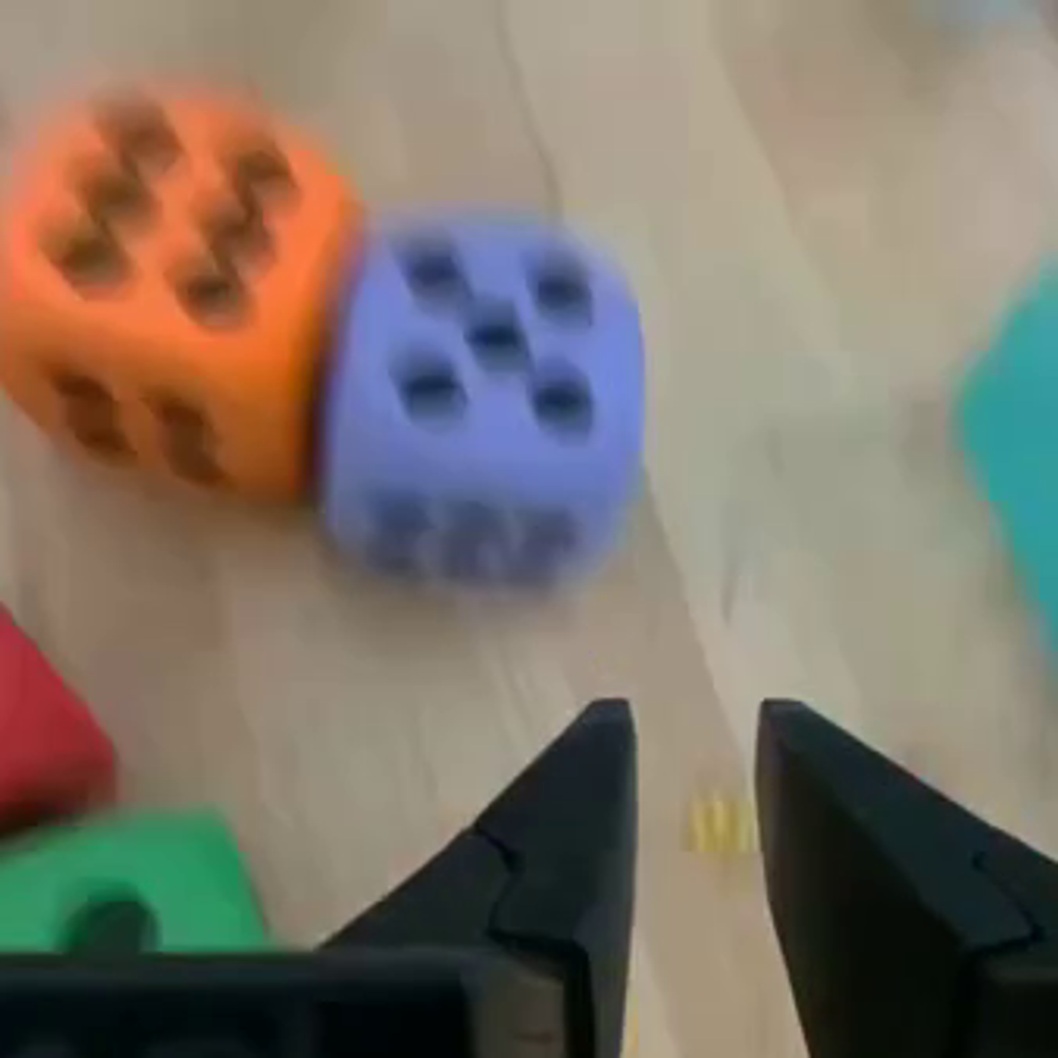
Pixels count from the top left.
To protect a centred gripper from the green die near column 120, row 887, on which side should a bumper pad go, right or left?
left

Someone faces the lens and wants the purple die near column 486, row 364. Starting from the orange die near column 173, row 223, which way should they reach, their left or right?
left

After the wrist spins the camera 180 degrees about its viewing axis, where does the green die near column 120, row 887 appear, left or right?
right

If x increases rightward in the image, is the image x of the purple die near column 486, row 364 minus the image x of the orange die near column 173, row 223 positive or negative?
positive

